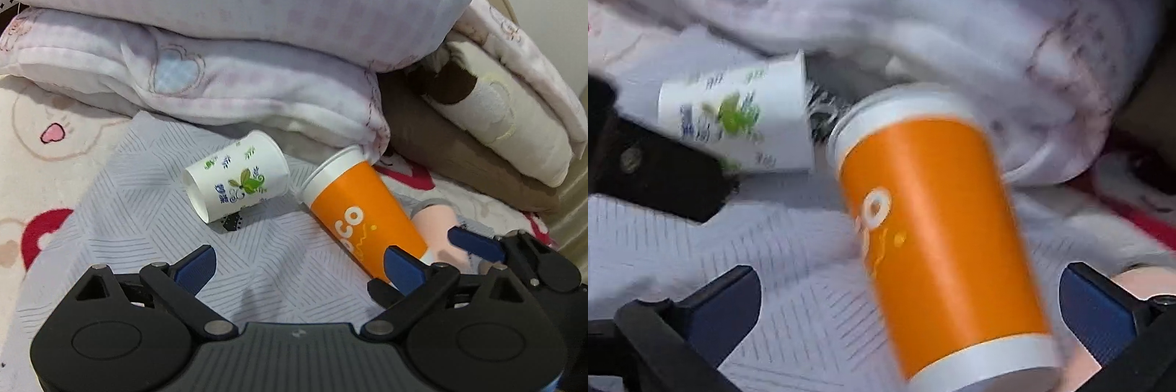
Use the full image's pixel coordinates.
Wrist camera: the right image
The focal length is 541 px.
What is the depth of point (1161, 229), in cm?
35.0
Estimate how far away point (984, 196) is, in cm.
22.4
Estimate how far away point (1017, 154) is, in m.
0.318
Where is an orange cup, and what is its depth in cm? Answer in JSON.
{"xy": [944, 235], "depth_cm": 20.9}
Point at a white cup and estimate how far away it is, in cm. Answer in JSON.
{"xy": [742, 120], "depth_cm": 26.3}
